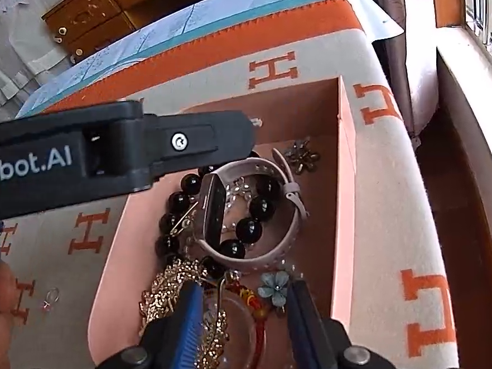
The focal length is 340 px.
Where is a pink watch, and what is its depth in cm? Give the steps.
Position in the image: (215, 183)
Endpoints: (193, 233), (300, 199)
Size in pixels = sqrt((300 - 193)^2 + (233 - 199)^2) = 112 px
Actual size ≈ 5.9 cm
Depth = focal length * actual size / size in pixels = 340 * 5.9 / 112 = 17.9 cm
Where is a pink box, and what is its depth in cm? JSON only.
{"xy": [314, 110], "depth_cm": 20.2}
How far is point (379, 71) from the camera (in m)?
0.243
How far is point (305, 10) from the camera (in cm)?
33.5
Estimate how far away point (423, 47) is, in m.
0.655
